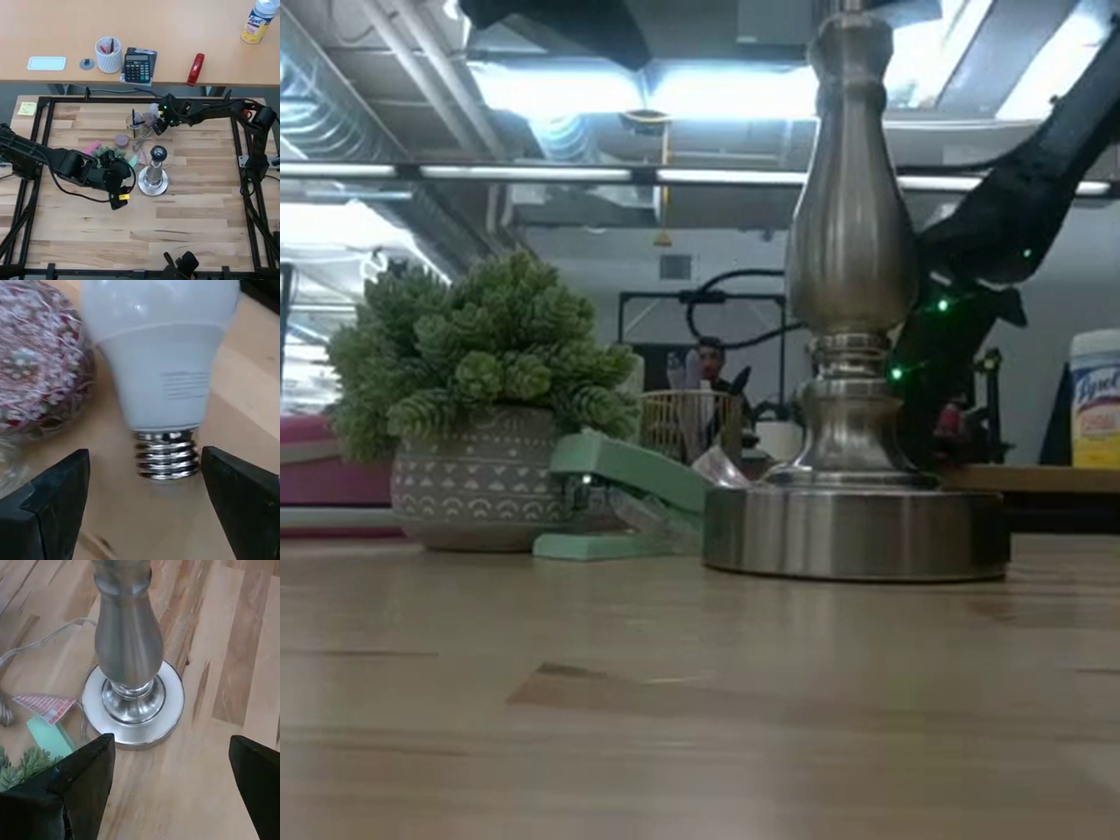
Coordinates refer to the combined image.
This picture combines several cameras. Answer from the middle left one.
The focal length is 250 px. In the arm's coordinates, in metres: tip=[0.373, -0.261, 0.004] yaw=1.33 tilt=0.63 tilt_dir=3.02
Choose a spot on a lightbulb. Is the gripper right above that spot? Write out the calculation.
Lightbulb: pixel (162, 350)
Spot straight below the gripper: (147, 461)
Offset right in the picture ≈ 0.006 m
Offset up in the picture ≈ 0.030 m
Picture right, in the arm's axes = (cos(yaw), sin(yaw)) = (cos(1.33), sin(1.33)) = (0.238, 0.971)
Picture up, in the arm's axes = (-sin(yaw), cos(yaw)) = (-0.971, 0.238)
Move = offset right × picture right + offset up × picture up = 0.006 × (0.238, 0.971) + 0.030 × (-0.971, 0.238) = (-0.028, 0.013) m
Goal = tip + move = (0.373, -0.261) + (-0.028, 0.013) = (0.345, -0.248) m
Distance to move = √((-0.028)² + 0.013²) = 0.031 m
Lined up (within 0.02 m)? 0.031 ≥ 0.02, so no
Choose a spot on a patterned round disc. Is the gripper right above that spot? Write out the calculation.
Patterned round disc: pixel (8, 358)
Spot straight below the gripper: (147, 461)
Offset right in the picture ≈ -0.043 m
Offset up in the picture ≈ 0.030 m
Picture right, in the arm's axes = (cos(yaw), sin(yaw)) = (cos(1.33), sin(1.33)) = (0.238, 0.971)
Picture up, in the arm's axes = (-sin(yaw), cos(yaw)) = (-0.971, 0.238)
Move = offset right × picture right + offset up × picture up = -0.043 × (0.238, 0.971) + 0.030 × (-0.971, 0.238) = (-0.039, -0.035) m
Goal = tip + move = (0.373, -0.261) + (-0.039, -0.035) = (0.334, -0.296) m
Distance to move = √((-0.039)² + (-0.035)²) = 0.052 m
Lined up (within 0.02 m)? 0.052 ≥ 0.02, so no
